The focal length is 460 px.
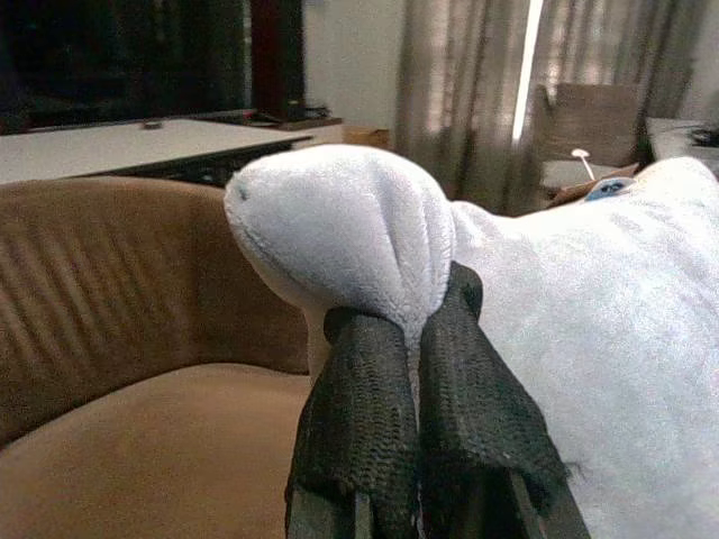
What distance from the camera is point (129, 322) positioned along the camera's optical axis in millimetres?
768

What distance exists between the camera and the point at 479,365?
2.74 inches

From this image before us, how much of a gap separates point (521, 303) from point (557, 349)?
14mm

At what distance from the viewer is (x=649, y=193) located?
190 mm

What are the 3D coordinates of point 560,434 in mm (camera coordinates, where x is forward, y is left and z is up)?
(100, -43, -37)

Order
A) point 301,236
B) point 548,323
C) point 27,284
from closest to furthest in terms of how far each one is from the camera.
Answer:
point 301,236 < point 548,323 < point 27,284

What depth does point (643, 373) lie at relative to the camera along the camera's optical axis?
0.11 meters

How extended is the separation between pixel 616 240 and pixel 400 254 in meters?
0.09

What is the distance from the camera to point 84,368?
2.385 feet

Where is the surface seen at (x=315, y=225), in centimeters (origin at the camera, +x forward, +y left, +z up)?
(8.7, 1.0, 0.8)

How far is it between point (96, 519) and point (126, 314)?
323mm

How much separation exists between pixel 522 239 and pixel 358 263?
66 mm

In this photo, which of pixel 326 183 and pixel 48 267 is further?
pixel 48 267

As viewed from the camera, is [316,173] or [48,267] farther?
[48,267]

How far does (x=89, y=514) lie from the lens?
55.0 centimetres

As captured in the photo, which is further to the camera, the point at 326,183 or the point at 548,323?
the point at 548,323

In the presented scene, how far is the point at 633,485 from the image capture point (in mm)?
99

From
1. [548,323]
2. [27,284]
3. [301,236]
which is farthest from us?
[27,284]

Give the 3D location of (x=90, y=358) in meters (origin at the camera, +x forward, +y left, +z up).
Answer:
(0.732, 0.445, -0.145)

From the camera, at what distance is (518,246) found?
129 mm

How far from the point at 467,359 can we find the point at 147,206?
0.85 m

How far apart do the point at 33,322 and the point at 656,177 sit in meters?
0.80

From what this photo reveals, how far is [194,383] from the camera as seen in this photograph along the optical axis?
789 millimetres
